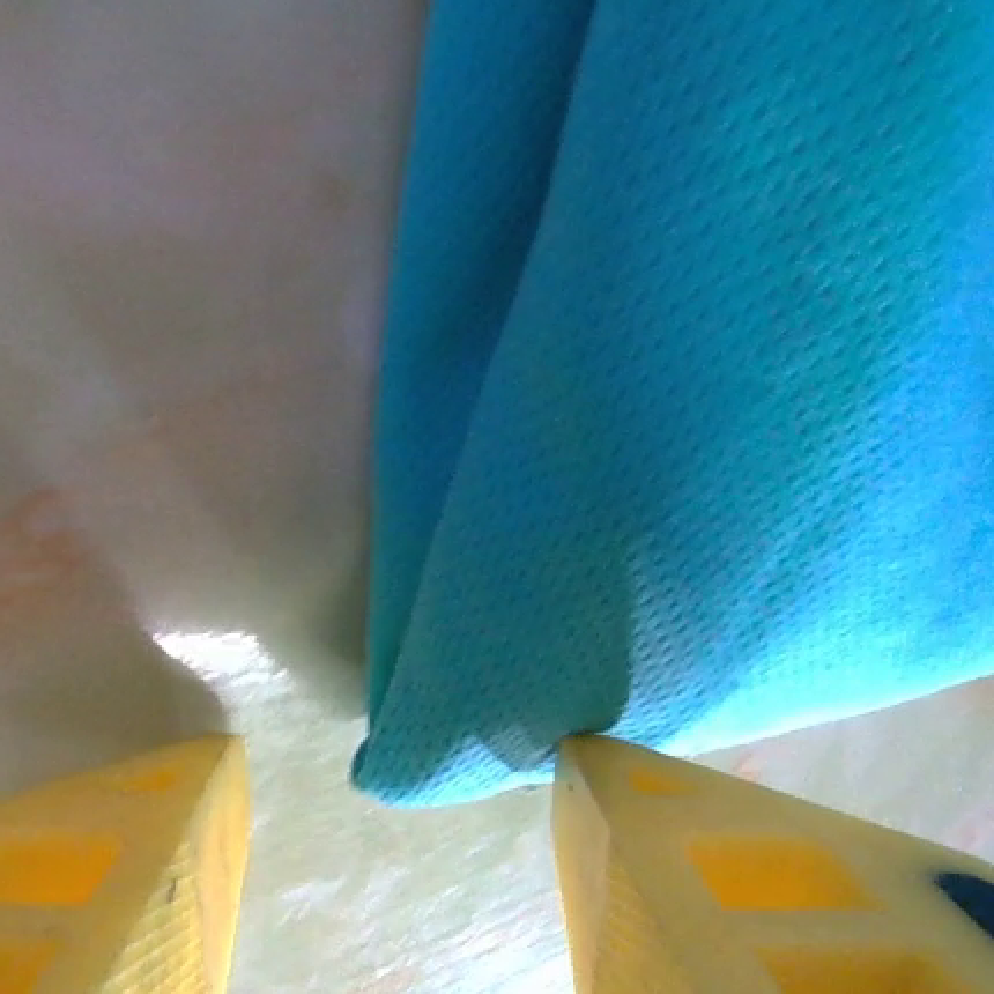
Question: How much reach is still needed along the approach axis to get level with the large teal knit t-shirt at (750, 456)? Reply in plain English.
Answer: To be level with the large teal knit t-shirt, the gripper must still advance 0.9 cm.

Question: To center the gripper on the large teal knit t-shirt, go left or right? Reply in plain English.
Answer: Relative to the end effector, the large teal knit t-shirt falls on the right.

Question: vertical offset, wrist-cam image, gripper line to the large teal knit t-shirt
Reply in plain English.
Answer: According to the wrist camera, the large teal knit t-shirt sits relative to the claw's center line at 2.7 cm up.

